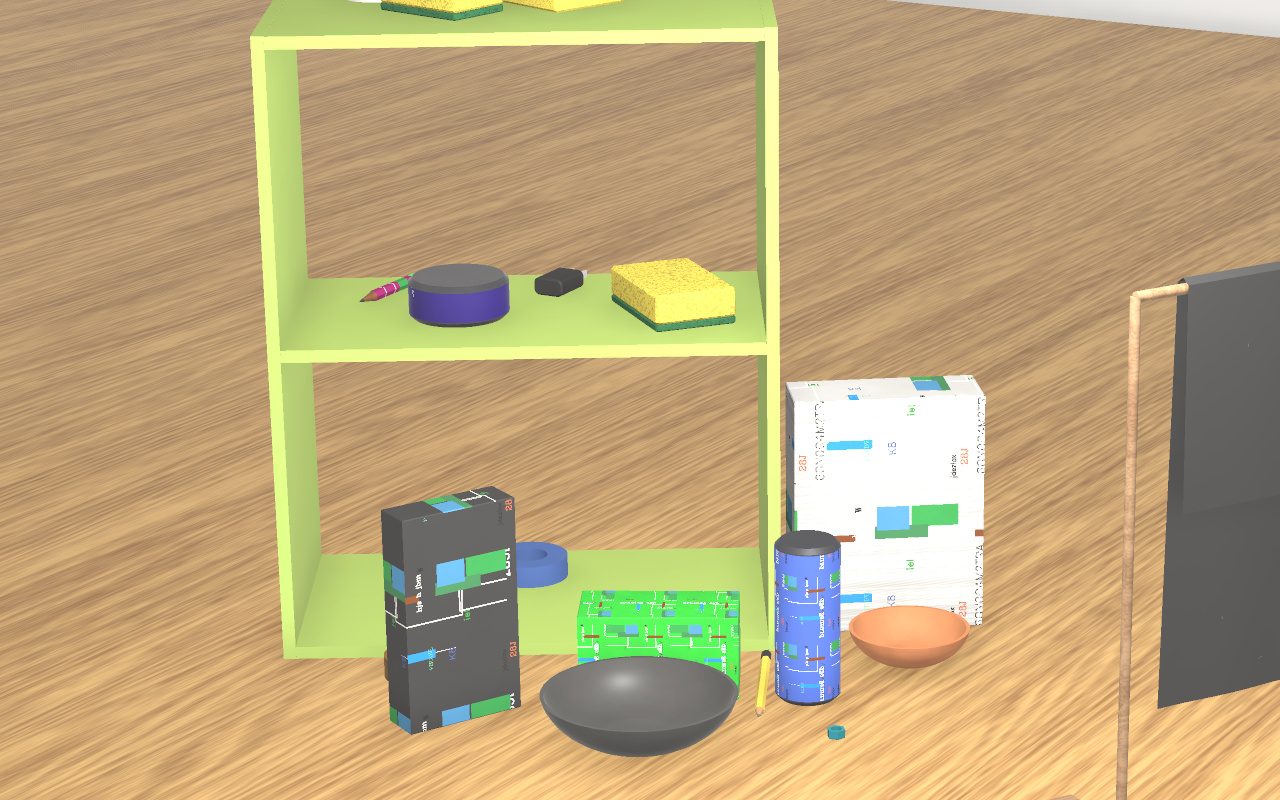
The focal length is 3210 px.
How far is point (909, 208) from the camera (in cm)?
416.8
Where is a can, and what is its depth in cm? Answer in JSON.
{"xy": [458, 295], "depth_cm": 265.7}
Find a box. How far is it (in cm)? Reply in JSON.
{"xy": [451, 608], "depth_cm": 252.2}
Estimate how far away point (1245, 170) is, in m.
4.34
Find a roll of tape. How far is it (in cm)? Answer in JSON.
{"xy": [540, 564], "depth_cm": 281.5}
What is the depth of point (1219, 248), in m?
3.94
